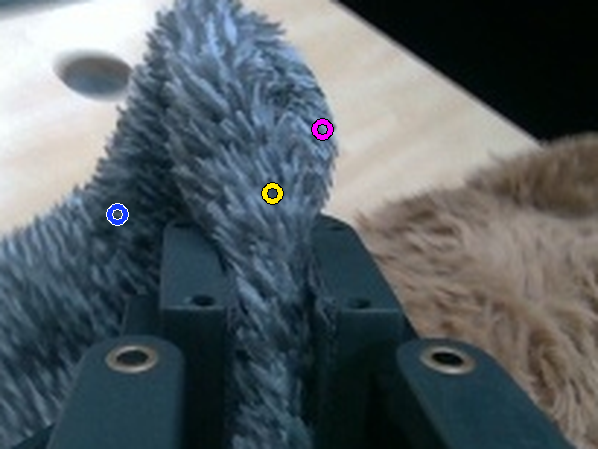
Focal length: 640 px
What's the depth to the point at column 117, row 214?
roughly 12.6 cm
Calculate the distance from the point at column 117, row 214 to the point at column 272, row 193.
roughly 4.0 cm
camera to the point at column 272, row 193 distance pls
roughly 10.3 cm
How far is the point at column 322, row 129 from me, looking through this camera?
roughly 11.7 cm
